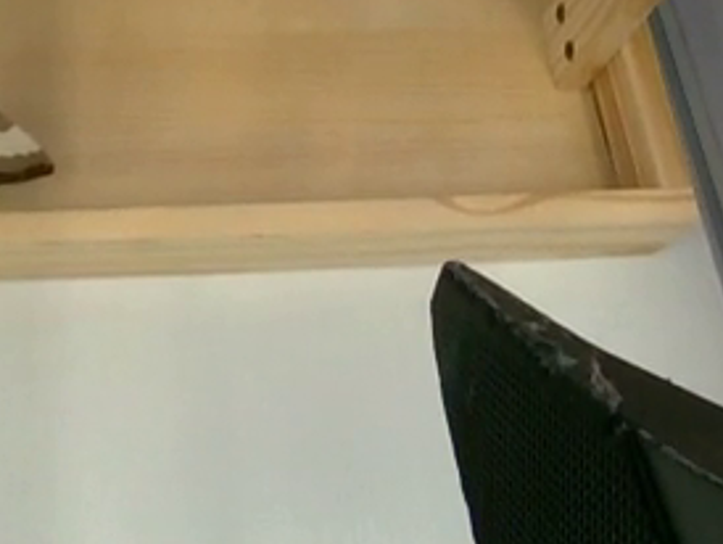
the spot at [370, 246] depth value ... 502 mm
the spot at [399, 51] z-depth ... 572 mm
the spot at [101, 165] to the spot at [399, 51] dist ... 177 mm
